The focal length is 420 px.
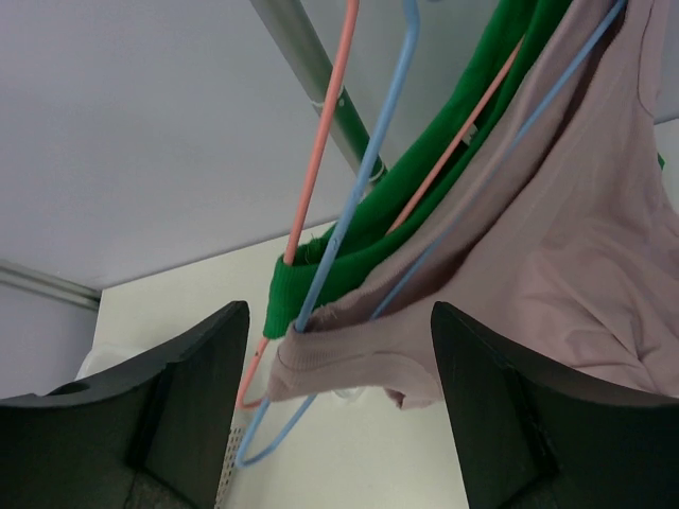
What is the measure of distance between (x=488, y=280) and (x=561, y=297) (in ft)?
0.526

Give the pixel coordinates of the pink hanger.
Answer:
(318, 138)

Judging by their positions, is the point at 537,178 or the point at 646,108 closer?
the point at 537,178

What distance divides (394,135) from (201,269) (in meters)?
0.407

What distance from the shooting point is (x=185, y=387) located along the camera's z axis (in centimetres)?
9.4

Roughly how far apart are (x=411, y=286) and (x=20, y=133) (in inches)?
16.85

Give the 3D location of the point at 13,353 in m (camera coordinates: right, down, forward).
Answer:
(-0.523, 0.150, 0.650)

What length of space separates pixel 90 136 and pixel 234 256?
29.5 centimetres

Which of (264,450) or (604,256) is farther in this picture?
(264,450)

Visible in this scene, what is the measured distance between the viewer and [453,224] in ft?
0.742

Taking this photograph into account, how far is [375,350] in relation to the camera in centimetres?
21.4

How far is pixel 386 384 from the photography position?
0.243 meters

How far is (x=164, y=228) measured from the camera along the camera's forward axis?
1.977ft

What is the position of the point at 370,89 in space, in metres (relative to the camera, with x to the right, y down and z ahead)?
(0.026, -0.165, 0.403)

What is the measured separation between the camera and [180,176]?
497mm

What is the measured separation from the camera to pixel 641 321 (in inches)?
15.49

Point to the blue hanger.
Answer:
(366, 175)

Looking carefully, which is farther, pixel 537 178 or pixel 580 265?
pixel 580 265

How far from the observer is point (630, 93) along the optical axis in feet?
0.828
